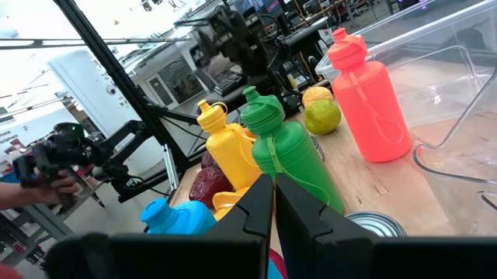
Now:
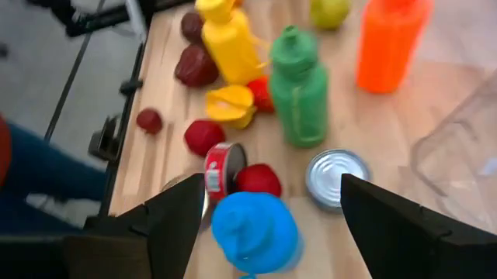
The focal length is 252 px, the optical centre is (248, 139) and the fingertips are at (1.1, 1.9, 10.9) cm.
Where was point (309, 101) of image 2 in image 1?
[290, 152]
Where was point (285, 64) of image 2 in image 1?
[250, 116]
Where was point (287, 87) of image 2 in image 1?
[264, 145]
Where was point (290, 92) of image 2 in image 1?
[267, 147]
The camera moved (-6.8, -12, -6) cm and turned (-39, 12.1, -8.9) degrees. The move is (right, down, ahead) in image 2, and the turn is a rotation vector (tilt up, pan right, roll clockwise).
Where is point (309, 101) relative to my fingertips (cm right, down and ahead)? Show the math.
Match in image 1: (290, 152)
Lens distortion: small
Corrected for the turn = (290, 152) rotated by (39, -12.1, 8.9) degrees = (250, -39)
Shift in y = -39 - 101 = -140 px
Pixels from centre = -39 - 139 = -178 px
Depth = (focal length × move down - pixels from centre × move ahead) / shift = (252 × (-12) - (-178) × (-6)) / (-140) = (-3024 - 1068) / (-140) = -4092 / (-140) = 29.2 cm
Right of the camera = (x - centre x) × depth / focal length = (309 - 248) × 29.2 / 252 = 7.1 cm
Down from the camera = (y - centre y) × depth / focal length = (101 - 139) × 29.2 / 252 = -4.4 cm
From the fingertips = (right, down, depth) - fingertips = (7.1, -4.4, 29.2) - (1.1, 1.9, 10.9) = (6.0, -6.3, 18.3) cm
Is that point where the fingertips would close? no
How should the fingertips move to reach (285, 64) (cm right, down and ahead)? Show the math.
Match in image 1: (250, 116)
Lens distortion: small
Corrected for the turn = (250, 116) rotated by (39, -12.1, 8.9) degrees = (207, -114)
Shift in y = -114 - 64 = -178 px
Pixels from centre = -114 - 139 = -253 px
Depth = (focal length × move down - pixels from centre × move ahead) / shift = (252 × (-12) - (-253) × (-6)) / (-178) = (-3024 - 1518) / (-178) = -4542 / (-178) = 25.5 cm
Right of the camera = (x - centre x) × depth / focal length = (285 - 248) × 25.5 / 252 = 3.7 cm
Down from the camera = (y - centre y) × depth / focal length = (64 - 139) × 25.5 / 252 = -7.6 cm
From the fingertips = (right, down, depth) - fingertips = (3.7, -7.6, 25.5) - (1.1, 1.9, 10.9) = (2.6, -9.5, 14.6) cm
Is that point where the fingertips would close? no
